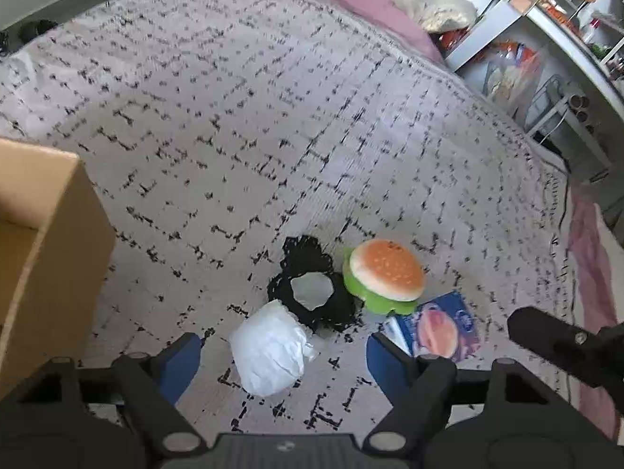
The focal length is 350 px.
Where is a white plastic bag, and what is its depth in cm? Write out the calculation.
Pixel: (271, 345)
Edge pixels: (241, 324), (296, 379)
Apparent span = √((296 - 241)² + (379 - 324)²) = 78 px
Real span ≈ 4.1 cm
Distance from the camera = focal length · real span / apparent span = 350 · 4.1 / 78 = 18.4 cm
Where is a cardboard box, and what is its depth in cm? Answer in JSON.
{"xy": [14, 237], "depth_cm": 18.1}
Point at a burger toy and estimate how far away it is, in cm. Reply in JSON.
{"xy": [383, 273], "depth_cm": 21.8}
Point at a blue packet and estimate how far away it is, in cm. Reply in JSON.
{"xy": [442, 326], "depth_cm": 22.1}
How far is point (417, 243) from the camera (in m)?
0.277
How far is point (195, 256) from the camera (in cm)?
22.1
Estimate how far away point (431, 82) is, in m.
0.440
